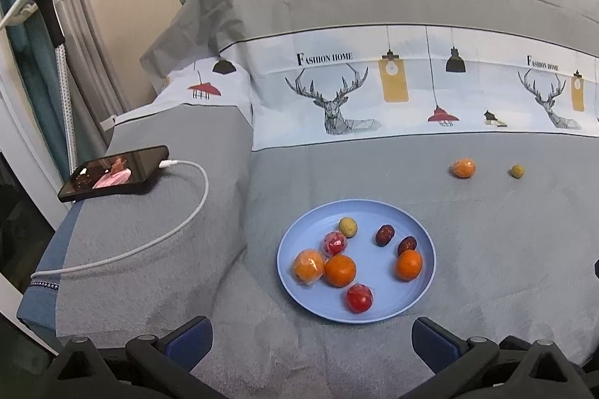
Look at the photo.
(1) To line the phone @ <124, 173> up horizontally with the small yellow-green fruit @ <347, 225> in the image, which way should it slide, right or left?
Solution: Right
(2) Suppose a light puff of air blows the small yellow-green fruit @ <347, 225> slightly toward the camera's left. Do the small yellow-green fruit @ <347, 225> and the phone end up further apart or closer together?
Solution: Closer together
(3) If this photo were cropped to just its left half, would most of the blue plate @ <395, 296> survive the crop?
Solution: No
